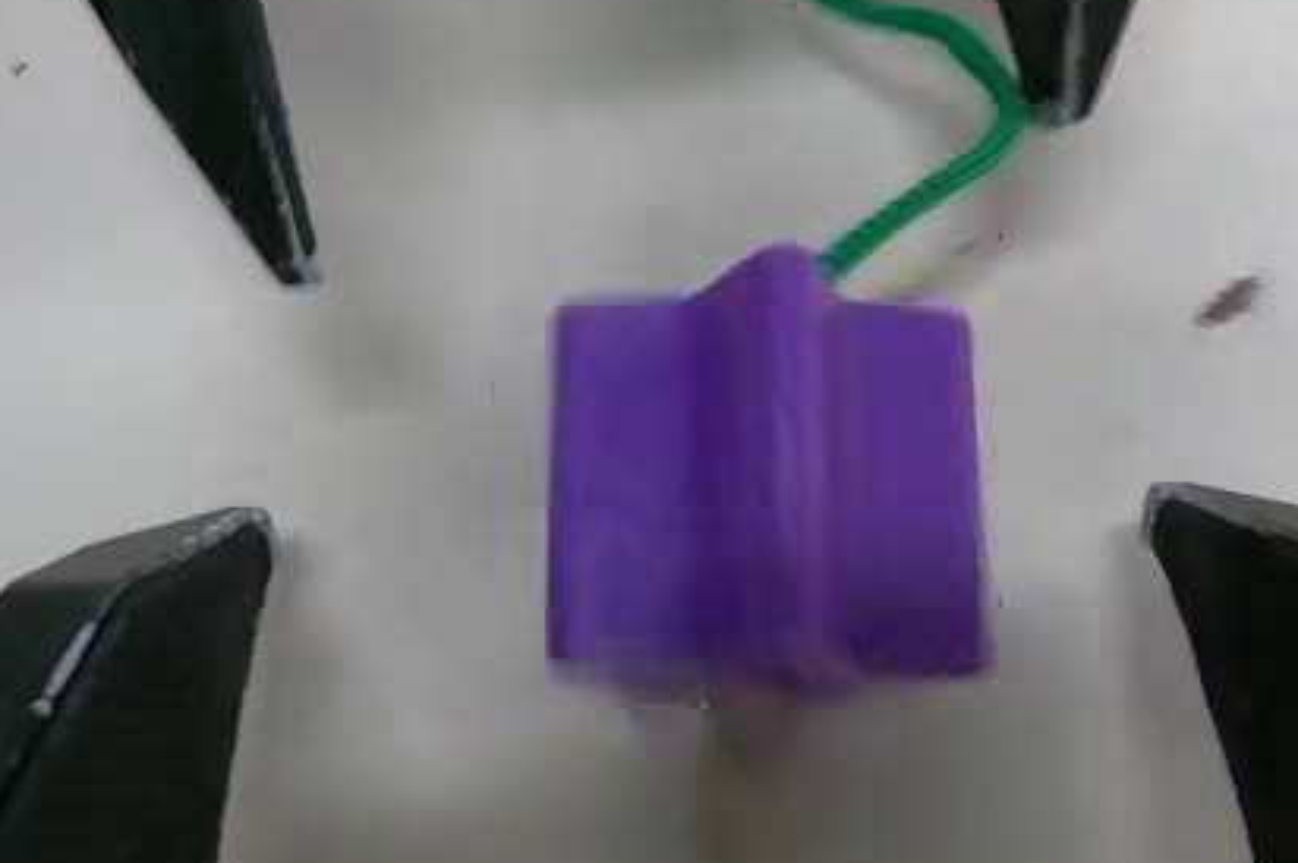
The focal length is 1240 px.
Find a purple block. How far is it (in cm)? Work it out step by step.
Position in the image: (767, 448)
Edge pixels: (770, 250), (770, 678)
Span in the image = 678 - 250 = 428 px
True span ≈ 3.0 cm
Distance = focal length * true span / span in the image = 1240 * 3.0 / 428 = 8.7 cm
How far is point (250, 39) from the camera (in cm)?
8.8
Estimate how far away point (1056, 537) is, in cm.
10.5
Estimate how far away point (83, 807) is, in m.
0.067
